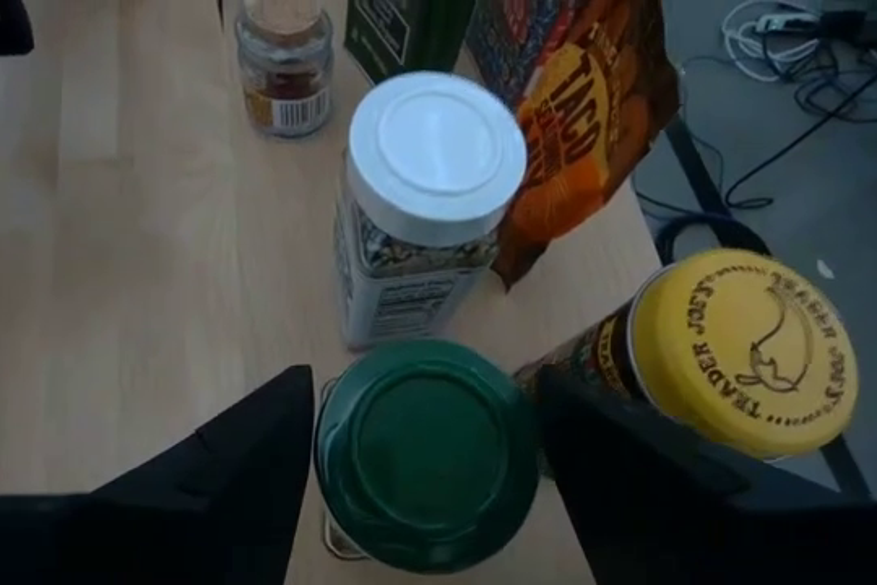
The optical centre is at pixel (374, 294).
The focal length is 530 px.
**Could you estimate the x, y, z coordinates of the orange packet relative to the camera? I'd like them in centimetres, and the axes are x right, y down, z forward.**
[6.8, -5.9, 17.2]

